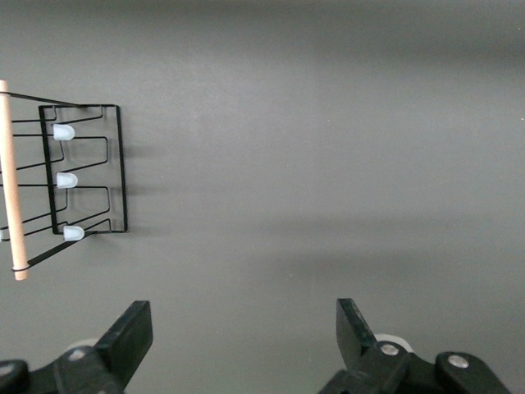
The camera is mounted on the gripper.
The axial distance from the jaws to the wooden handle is twenty-four centimetres.
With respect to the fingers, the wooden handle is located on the left.
